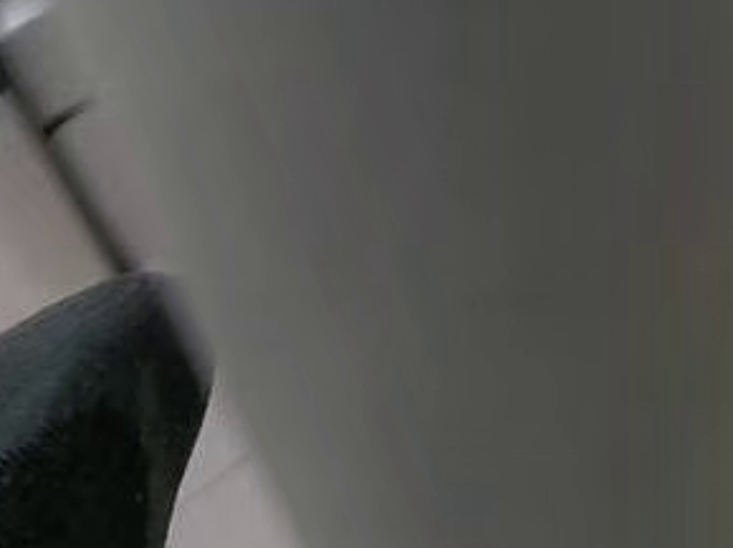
The distance between the lens and the spot at <59, 476> is 7.0 cm.
The camera depth at the spot at <1, 539> is 6.6 cm.
Seen from the camera, the spot at <39, 524> lies at a depth of 6.9 cm.
In camera coordinates, the spot at <46, 511> has a depth of 6.9 cm.
The spot at <94, 470> has a depth from the camera of 7.3 cm.
